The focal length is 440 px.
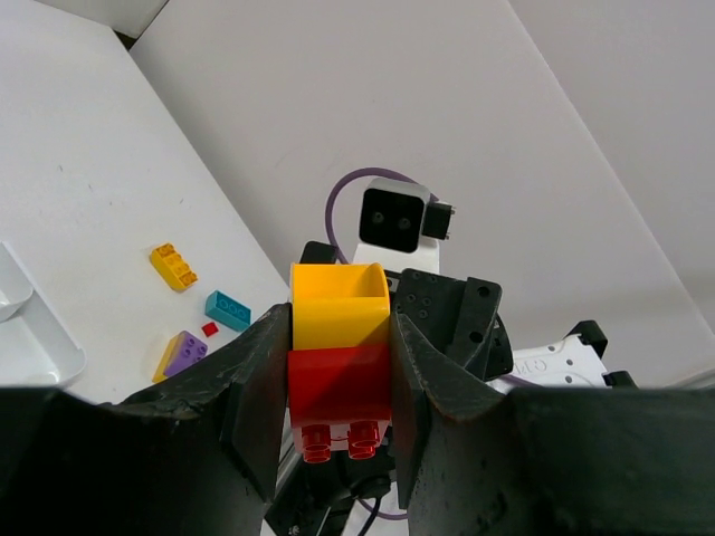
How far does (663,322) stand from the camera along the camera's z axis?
0.687 metres

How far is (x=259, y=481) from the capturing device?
99 millimetres

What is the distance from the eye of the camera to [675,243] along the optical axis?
2.150ft

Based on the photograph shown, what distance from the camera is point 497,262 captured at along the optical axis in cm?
73.7

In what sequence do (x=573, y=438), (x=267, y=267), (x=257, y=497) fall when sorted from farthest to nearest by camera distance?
(x=267, y=267)
(x=257, y=497)
(x=573, y=438)

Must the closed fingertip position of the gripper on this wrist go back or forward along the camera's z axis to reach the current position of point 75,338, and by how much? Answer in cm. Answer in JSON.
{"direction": "forward", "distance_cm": 23.9}

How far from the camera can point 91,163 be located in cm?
57.0

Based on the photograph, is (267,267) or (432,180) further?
(267,267)

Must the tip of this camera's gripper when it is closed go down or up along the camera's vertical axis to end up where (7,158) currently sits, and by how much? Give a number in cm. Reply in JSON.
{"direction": "up", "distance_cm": 14.1}

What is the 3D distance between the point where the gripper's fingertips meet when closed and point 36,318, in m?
0.372

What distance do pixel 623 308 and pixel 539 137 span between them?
0.305 metres

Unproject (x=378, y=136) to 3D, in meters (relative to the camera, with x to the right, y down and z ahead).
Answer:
(0.035, -0.229, 0.742)

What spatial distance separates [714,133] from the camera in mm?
610

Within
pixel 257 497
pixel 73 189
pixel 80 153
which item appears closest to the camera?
pixel 257 497

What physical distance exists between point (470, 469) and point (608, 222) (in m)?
0.733

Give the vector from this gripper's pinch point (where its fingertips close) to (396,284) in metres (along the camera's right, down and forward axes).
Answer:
(0.030, -0.009, 0.124)

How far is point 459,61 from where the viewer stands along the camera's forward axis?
2.216 ft

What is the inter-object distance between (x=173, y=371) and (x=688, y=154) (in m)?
0.745

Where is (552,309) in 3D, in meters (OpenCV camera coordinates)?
(0.326, 0.063, 0.731)

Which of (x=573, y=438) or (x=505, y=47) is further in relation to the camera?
(x=505, y=47)

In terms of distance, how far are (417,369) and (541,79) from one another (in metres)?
0.689

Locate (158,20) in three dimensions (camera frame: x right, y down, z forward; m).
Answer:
(-0.370, -0.467, 0.805)

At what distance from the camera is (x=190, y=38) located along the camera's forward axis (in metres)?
0.795

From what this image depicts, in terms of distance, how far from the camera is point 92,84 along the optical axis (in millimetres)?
656

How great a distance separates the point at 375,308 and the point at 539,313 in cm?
67.1

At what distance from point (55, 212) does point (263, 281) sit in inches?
12.92

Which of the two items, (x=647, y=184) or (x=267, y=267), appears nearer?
(x=647, y=184)
